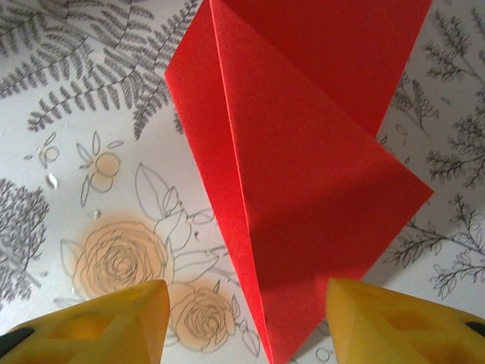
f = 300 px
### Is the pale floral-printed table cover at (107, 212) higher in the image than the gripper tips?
yes

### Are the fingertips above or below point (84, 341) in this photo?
above

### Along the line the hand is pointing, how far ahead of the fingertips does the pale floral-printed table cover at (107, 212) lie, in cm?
about 4.1 centimeters

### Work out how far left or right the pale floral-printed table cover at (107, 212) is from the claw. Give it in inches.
2.4 inches left

